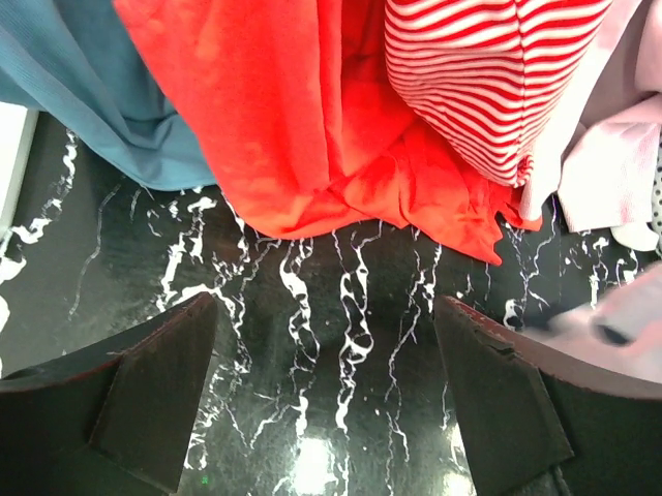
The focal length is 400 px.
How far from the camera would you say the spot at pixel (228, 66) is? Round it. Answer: About 19 centimetres
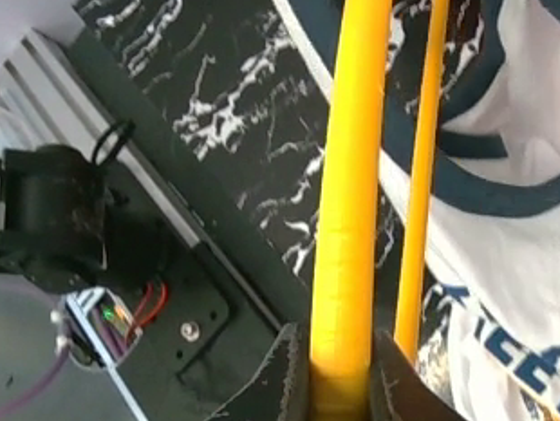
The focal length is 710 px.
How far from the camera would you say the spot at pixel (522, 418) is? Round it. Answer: About 34 centimetres
